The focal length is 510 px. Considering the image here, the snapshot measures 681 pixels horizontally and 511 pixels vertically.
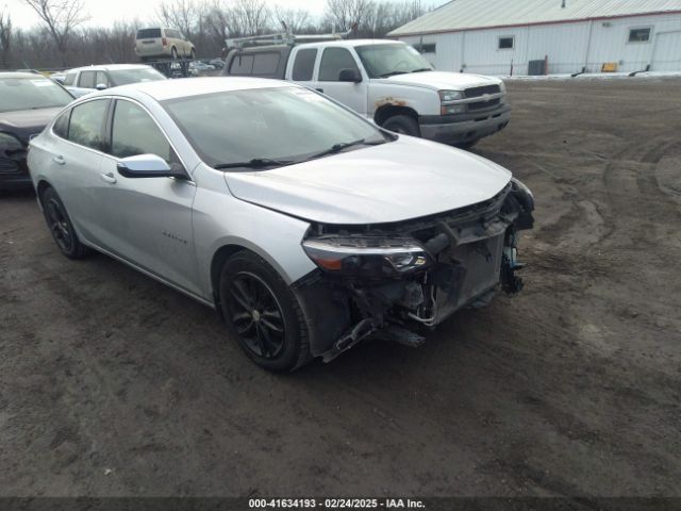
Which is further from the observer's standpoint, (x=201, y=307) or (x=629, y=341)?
(x=201, y=307)

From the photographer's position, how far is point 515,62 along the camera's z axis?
104 feet

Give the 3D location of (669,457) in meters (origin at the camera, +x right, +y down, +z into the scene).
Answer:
(1.63, 1.00, 2.52)

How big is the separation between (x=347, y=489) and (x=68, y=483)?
1412 mm

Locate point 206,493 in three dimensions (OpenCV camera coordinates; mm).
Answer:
(-649, 1156, 2479)

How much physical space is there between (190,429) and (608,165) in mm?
7435

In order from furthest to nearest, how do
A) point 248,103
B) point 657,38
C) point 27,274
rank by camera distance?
point 657,38, point 27,274, point 248,103

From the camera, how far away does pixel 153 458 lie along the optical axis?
271cm

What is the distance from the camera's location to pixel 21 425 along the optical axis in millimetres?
3008

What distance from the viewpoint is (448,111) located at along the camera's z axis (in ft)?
25.6

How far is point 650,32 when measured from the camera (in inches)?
1032

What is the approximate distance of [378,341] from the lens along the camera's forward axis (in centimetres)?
361

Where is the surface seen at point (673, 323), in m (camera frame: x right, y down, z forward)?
(2.38, 0.48, 3.65)

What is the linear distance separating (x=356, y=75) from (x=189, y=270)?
619 cm

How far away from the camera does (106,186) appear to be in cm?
416

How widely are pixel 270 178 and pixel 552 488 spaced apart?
89.4 inches

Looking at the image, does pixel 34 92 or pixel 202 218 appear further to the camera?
pixel 34 92

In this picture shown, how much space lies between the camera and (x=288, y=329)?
117 inches

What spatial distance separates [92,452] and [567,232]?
4.76 m

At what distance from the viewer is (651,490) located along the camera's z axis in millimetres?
2348

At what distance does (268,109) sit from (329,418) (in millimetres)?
2453

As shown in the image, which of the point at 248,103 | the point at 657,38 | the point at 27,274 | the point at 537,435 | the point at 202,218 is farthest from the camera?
the point at 657,38
